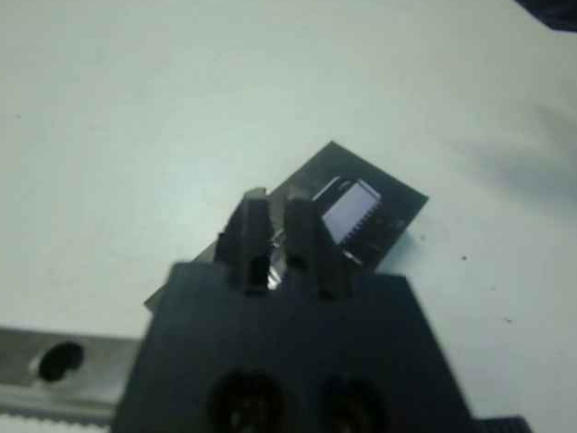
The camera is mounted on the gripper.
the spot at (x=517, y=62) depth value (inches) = 9
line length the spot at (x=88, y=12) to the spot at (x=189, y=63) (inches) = 5
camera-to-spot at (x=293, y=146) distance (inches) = 6
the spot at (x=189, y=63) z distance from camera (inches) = 8
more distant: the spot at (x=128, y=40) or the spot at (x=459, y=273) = spot at (x=128, y=40)
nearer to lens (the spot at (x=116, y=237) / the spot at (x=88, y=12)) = spot at (x=116, y=237)
